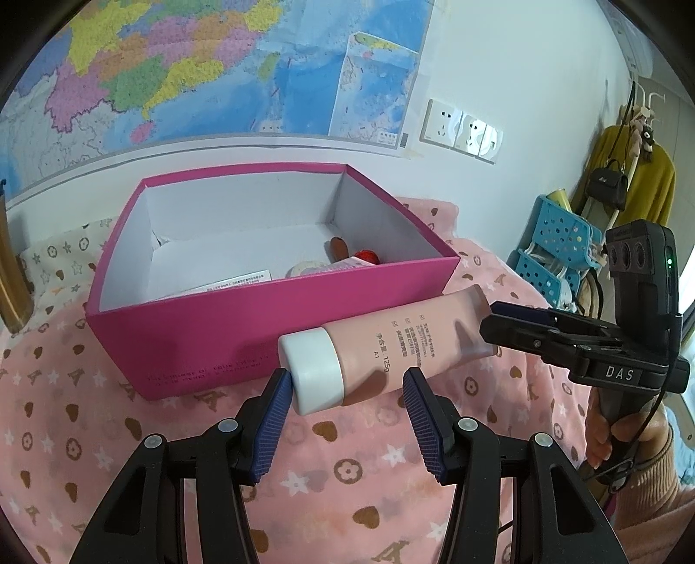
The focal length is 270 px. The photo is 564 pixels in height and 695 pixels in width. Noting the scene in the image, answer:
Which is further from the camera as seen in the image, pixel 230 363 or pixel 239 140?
pixel 239 140

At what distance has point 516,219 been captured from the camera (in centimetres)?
70.2

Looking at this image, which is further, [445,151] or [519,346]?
[445,151]

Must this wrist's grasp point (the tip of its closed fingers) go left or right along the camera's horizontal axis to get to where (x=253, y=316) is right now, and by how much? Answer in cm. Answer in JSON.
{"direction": "left", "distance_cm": 5.9}

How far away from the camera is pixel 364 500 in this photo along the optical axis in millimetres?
155

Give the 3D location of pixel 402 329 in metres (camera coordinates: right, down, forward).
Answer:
(0.030, 0.014, 0.149)

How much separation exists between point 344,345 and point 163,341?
11.4cm

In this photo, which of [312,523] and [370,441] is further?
[370,441]

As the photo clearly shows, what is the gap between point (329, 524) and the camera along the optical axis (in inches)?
5.38

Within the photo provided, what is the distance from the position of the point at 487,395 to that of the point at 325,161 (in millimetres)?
391

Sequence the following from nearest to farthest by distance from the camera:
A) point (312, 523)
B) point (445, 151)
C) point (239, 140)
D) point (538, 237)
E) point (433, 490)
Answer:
point (312, 523)
point (433, 490)
point (239, 140)
point (445, 151)
point (538, 237)

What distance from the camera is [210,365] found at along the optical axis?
175 millimetres

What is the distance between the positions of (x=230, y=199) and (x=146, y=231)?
0.122 meters

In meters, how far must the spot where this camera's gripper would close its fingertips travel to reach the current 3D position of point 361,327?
0.026

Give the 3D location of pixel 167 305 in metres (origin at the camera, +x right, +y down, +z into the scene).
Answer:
(-0.099, 0.000, 0.123)

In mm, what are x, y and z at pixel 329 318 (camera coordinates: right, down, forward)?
(-14, 11, 198)

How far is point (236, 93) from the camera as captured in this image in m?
0.246

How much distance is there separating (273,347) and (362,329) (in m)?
0.084

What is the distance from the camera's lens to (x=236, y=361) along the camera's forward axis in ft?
0.609

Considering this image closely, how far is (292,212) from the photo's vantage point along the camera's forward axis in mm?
378

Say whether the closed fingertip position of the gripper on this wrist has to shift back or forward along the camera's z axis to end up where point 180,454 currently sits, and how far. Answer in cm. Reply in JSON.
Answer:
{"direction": "back", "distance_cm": 7.0}

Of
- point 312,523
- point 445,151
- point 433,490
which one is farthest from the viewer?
point 445,151

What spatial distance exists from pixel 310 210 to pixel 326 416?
0.301 m

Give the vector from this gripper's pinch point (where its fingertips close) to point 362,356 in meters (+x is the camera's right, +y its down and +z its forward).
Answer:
(0.007, -0.009, 0.003)

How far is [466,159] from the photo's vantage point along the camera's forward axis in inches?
18.72

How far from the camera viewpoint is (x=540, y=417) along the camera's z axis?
21.8 centimetres

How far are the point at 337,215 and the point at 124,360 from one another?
355 mm
